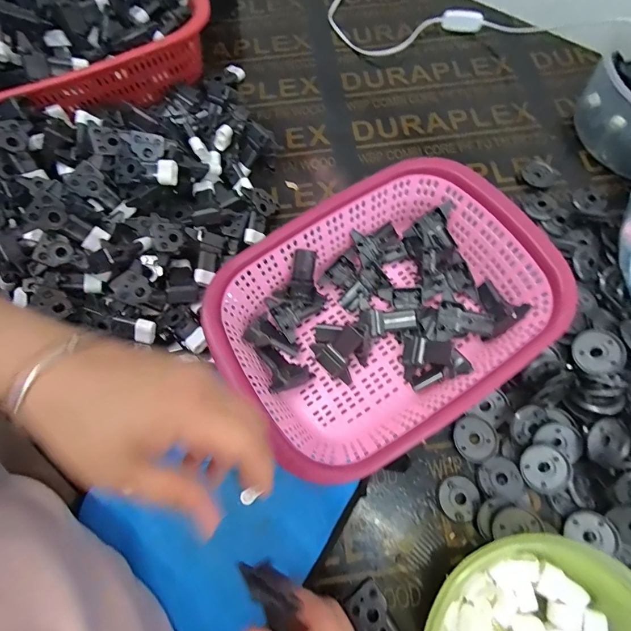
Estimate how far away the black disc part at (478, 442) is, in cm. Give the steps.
Endpoints: (475, 415), (475, 463)
Real span ≈ 4.8 cm
Span in the image = 463 − 415 = 48 px
Focal length ≈ 350 px
Distance = focal length × real span ÷ span in the image = 350 × 4.8 ÷ 48 = 35.0 cm
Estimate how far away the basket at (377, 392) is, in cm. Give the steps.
Endpoints: (251, 400), (530, 218)
Real span ≈ 33.7 cm
Span in the image = √((530 − 251)² + (400 − 218)²) = 333 px
Distance = focal length × real span ÷ span in the image = 350 × 33.7 ÷ 333 = 35.4 cm
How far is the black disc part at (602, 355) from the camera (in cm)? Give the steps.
Endpoints: (571, 352), (626, 352)
Real span ≈ 5.5 cm
Span in the image = 626 − 571 = 55 px
Distance = focal length × real span ÷ span in the image = 350 × 5.5 ÷ 55 = 35.0 cm
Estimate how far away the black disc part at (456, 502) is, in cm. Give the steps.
Endpoints: (459, 475), (459, 523)
Real span ≈ 4.6 cm
Span in the image = 523 − 475 = 48 px
Distance = focal length × real span ÷ span in the image = 350 × 4.6 ÷ 48 = 33.5 cm
